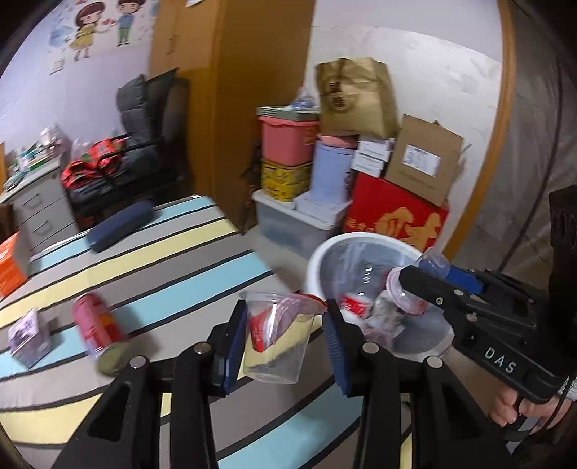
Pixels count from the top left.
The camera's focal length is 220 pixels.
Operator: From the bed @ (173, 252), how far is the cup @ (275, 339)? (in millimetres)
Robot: My estimate is 261 mm.
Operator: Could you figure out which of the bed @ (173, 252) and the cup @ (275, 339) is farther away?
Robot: The bed is deeper.
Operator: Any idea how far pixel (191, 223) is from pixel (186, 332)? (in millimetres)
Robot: I'd say 206 mm.
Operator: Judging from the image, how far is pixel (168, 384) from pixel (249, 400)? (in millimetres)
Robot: Approximately 134 mm.
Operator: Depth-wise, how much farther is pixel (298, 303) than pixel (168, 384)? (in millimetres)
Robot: Depth difference is 39 mm.
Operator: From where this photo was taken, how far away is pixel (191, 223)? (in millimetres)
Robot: I'd estimate 356 mm.
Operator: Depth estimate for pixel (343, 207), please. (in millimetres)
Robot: Estimated at 900 mm.
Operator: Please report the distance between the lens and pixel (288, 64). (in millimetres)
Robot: Depth: 760 mm.
